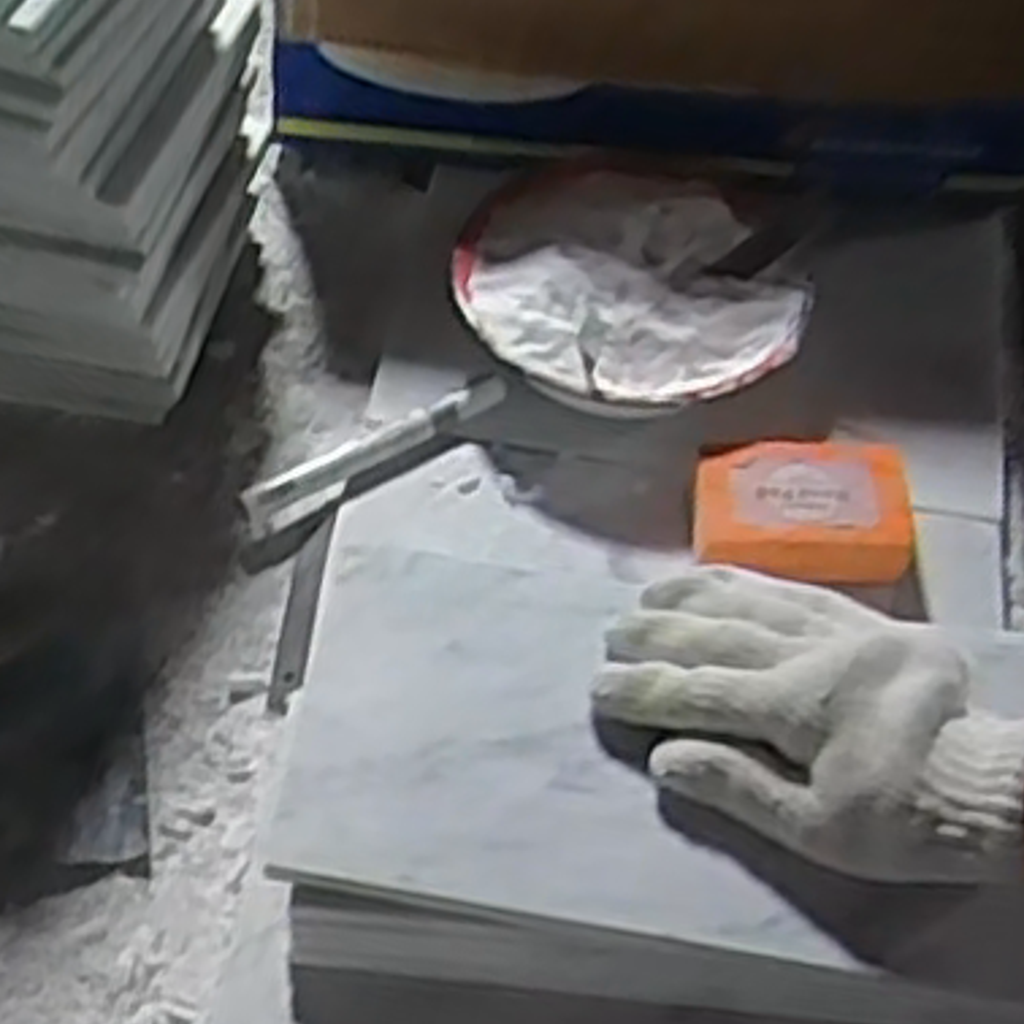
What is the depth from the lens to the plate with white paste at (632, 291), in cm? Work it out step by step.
Opposite edges: (451, 291), (812, 291)
True size parallel to the image plane ~ 17.1 cm
Size in the image = 812 - 451 = 361 px
Focal length ~ 1620 px
Depth = focal length * true size / size in the image = 1620 * 17.1 / 361 = 76.7 cm
